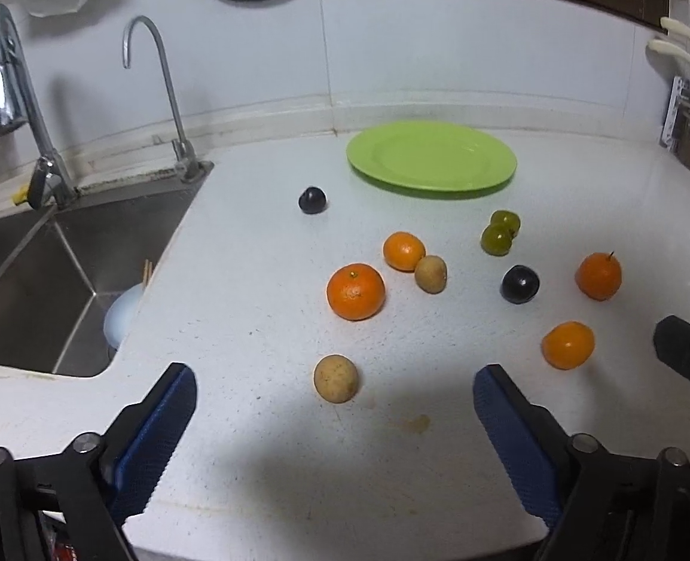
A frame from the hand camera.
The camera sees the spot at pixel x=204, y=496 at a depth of 17.2 cm.
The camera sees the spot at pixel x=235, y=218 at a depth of 38.5 cm.
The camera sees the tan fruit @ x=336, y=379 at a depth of 20.6 cm.
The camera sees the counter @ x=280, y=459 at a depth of 19.2 cm.
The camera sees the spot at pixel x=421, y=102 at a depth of 53.0 cm.
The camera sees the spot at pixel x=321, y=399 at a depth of 22.0 cm.
